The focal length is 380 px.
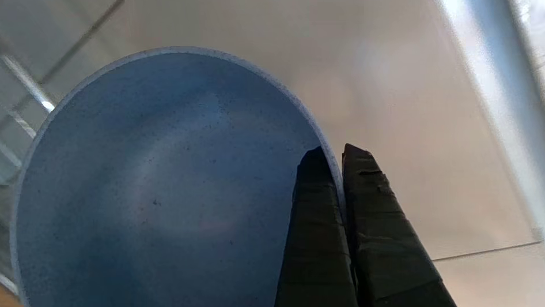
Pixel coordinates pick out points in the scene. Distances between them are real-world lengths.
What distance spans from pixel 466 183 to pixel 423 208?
4.3 centimetres

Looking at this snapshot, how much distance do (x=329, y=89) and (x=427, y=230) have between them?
0.154m

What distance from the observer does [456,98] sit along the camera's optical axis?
0.817 feet

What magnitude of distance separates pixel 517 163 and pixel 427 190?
0.228ft

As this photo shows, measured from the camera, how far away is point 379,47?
0.825 feet

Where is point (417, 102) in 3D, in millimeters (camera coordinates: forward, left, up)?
(261, -103, 36)

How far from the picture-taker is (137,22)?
31.2 cm

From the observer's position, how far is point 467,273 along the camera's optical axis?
328 mm

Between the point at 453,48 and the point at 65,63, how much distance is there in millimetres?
330

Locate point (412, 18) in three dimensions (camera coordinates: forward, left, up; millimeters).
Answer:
(234, -88, 85)

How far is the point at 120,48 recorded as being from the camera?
1.091ft

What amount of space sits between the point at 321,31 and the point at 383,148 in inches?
3.97

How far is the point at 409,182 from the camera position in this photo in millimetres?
299

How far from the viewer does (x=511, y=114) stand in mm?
235

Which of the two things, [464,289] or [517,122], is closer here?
[517,122]

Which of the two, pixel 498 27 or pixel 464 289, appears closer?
pixel 498 27

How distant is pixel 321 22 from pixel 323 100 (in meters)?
0.057

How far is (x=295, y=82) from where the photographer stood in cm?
28.9

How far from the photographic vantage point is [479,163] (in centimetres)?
26.8

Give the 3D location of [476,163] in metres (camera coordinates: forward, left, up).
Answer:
(0.268, -0.153, -0.008)
